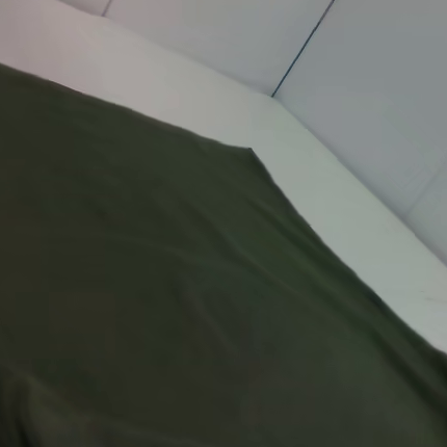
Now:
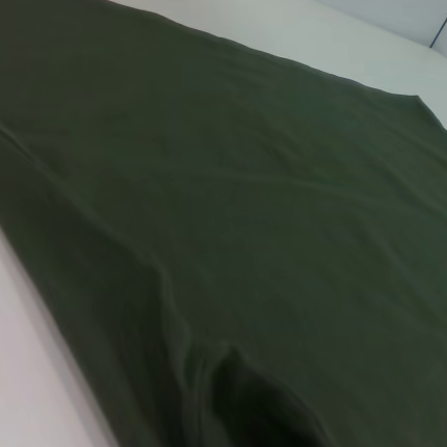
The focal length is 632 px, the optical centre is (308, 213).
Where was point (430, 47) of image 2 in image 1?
[272, 96]
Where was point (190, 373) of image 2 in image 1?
out of view
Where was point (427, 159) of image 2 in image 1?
[253, 213]
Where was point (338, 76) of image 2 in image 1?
[172, 125]
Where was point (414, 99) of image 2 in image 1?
[247, 151]
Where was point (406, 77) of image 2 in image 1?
[244, 127]
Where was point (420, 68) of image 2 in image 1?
[259, 118]
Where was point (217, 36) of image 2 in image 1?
[44, 78]
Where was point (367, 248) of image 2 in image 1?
[178, 308]
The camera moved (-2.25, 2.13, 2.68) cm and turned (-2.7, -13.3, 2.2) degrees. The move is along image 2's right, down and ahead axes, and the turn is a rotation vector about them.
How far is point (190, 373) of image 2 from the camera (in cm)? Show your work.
Same point in image 1: out of view, so can't triangulate
Estimated depth ≈ 24.6 cm
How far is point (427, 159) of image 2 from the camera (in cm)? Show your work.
Same point in image 1: (253, 213)
Lens distortion: small
Corrected for the turn = (253, 213) rotated by (2.7, 13.3, -2.2) degrees = (400, 182)
Disparity in x = 400 - 427 = -27 px
Pixels from centre = 400 - 308 = 92 px
Depth = (focal length * move right - pixels from centre * move ahead) / disparity = (632 * (-2.25) - 92 * 2.68) / (-27) = (-1422 - 246.56) / (-27) = -1668.56 / (-27) = 61.8 cm
